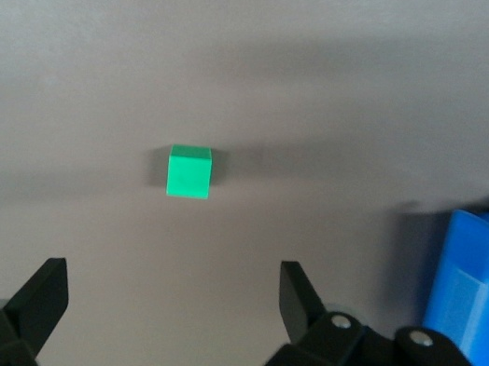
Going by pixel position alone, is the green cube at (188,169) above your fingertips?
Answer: Yes.
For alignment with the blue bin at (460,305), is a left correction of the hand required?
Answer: no
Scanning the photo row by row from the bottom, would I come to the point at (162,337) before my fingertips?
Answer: Yes.
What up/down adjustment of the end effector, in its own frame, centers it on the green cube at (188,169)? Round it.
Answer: Move 3 cm up.
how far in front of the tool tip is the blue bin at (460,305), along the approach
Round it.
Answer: 14 cm along the approach axis.
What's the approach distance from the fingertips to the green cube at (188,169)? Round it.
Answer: The green cube at (188,169): 13 cm.
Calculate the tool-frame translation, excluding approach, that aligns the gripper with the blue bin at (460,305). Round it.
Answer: It's 24 cm right and 9 cm down.
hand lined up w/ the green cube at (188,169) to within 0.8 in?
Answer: no
